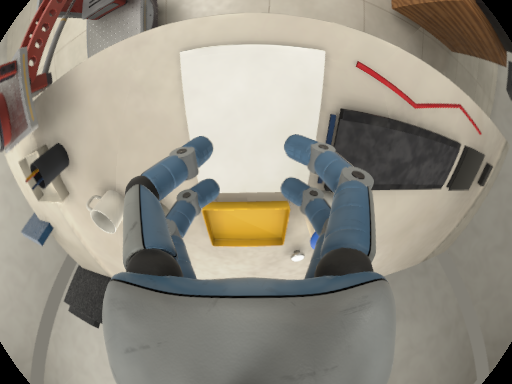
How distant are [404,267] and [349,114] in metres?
1.30

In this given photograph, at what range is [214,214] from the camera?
47.3 centimetres

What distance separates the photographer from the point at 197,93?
0.28m

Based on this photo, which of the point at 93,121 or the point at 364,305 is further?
the point at 93,121

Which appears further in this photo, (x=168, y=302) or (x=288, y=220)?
(x=288, y=220)

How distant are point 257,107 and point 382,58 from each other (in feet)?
0.96

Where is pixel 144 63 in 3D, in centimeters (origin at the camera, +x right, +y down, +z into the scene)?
(-21.3, -24.6, 23.2)

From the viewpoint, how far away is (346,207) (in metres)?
0.06

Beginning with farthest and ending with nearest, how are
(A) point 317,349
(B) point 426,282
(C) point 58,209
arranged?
1. (B) point 426,282
2. (C) point 58,209
3. (A) point 317,349

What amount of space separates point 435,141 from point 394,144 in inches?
7.32

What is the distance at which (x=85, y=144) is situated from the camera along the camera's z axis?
315 millimetres

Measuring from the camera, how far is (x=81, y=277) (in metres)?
0.82

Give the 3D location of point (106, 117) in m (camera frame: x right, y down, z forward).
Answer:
(-0.346, -0.172, 0.285)

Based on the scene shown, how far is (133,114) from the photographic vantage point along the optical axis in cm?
29.4

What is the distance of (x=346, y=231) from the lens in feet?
0.17

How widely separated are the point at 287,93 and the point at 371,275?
32.3 cm

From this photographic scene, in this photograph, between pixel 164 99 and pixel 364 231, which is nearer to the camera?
pixel 364 231

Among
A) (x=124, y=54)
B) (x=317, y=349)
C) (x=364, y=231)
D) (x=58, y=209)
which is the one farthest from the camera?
(x=58, y=209)

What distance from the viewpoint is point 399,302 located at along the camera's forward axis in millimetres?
1555

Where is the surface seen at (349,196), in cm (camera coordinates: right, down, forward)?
(3.7, 0.2, 6.5)

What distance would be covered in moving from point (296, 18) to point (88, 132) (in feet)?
1.74

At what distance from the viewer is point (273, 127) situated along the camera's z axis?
12.93 inches

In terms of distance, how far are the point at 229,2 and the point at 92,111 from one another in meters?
0.95
